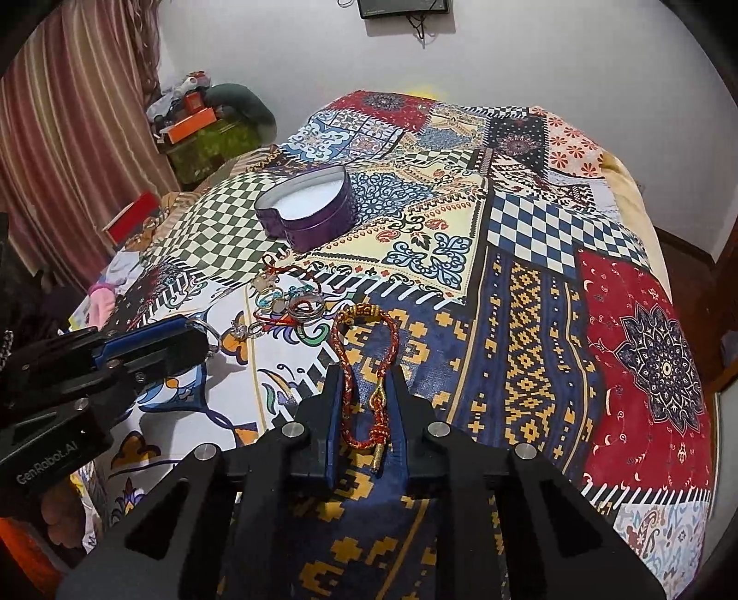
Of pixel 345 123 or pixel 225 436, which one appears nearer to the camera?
pixel 225 436

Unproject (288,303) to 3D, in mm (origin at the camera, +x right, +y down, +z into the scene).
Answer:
(-43, -1, 170)

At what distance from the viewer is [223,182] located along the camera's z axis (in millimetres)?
377

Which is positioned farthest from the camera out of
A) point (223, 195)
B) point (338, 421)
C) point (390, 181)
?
point (223, 195)

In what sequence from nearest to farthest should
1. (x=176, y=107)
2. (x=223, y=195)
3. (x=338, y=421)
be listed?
(x=338, y=421) → (x=223, y=195) → (x=176, y=107)

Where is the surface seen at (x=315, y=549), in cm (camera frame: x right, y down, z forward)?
(-1.4, 7.5, 6.3)

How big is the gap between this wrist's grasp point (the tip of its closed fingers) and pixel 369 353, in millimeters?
15

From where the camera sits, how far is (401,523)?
0.07 m

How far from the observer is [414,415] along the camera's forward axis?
8.7 centimetres

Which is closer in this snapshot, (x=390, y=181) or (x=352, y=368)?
(x=352, y=368)

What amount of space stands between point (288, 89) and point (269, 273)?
1.66m

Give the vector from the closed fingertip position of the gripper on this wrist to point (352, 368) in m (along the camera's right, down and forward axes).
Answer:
(-0.004, -0.007, 0.003)

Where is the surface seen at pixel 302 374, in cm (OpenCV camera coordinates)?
(-2.7, 3.3, 13.0)

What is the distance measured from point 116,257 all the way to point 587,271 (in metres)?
1.14

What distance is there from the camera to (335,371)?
114 millimetres

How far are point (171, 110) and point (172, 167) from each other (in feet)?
1.34

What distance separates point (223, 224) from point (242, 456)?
0.31m

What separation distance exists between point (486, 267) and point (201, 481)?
0.19m

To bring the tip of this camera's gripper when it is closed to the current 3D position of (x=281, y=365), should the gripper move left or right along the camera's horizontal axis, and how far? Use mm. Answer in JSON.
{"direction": "left", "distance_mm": 40}

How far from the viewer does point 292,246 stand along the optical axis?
0.25 meters

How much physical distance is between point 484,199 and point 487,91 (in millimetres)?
1258

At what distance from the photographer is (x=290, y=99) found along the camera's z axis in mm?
1313

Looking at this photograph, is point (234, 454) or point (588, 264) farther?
point (588, 264)

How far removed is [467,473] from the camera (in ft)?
0.20

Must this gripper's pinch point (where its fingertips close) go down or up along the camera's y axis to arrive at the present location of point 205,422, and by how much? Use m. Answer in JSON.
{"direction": "down", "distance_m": 0.018}

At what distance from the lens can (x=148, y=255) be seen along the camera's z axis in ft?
2.19

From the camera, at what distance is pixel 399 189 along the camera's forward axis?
0.923 ft
